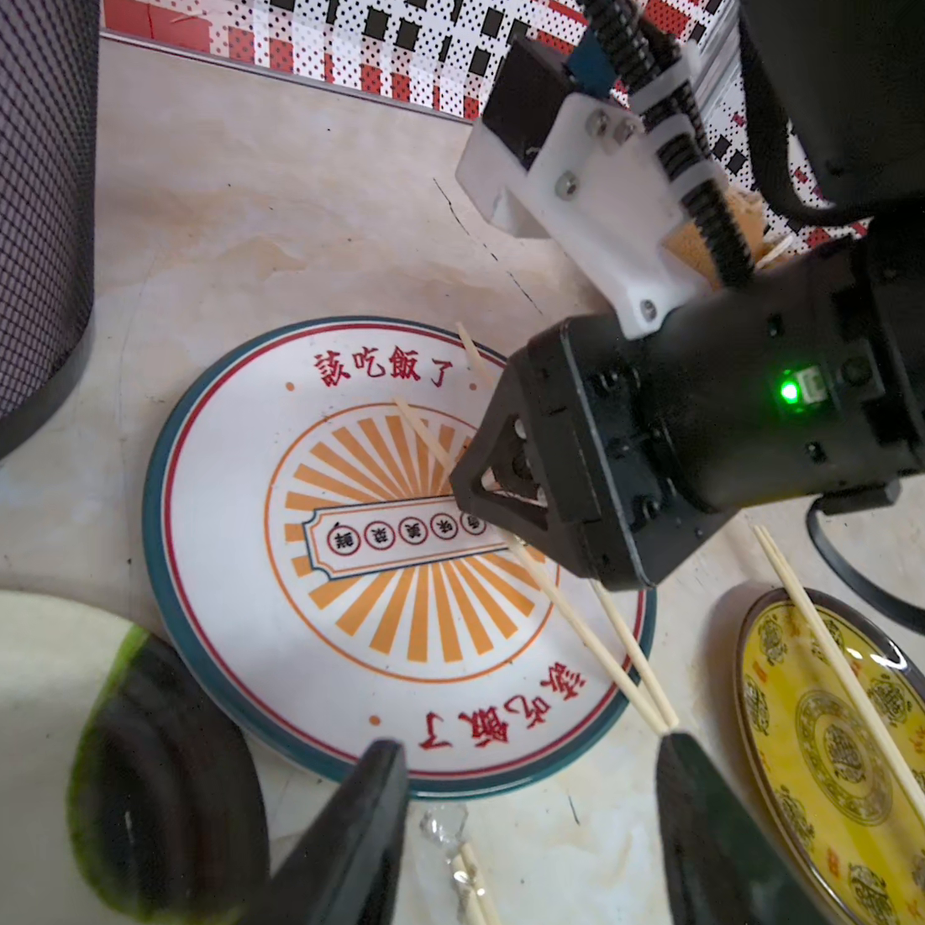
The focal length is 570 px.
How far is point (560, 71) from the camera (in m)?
0.159
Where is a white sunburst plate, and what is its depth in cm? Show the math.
Position in the image: (354, 616)
Opposite edges: (252, 340), (454, 795)
Span in pixels = sqrt((454 - 252)^2 + (795 - 340)^2) = 498 px
Real span ≈ 17.7 cm
Depth = focal length * real span / span in pixels = 570 * 17.7 / 498 = 20.3 cm
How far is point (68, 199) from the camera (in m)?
0.172
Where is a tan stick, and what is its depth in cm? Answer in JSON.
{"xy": [797, 591], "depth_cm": 29.3}
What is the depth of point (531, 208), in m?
0.165
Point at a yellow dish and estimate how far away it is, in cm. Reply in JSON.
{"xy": [864, 851], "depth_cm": 24.2}
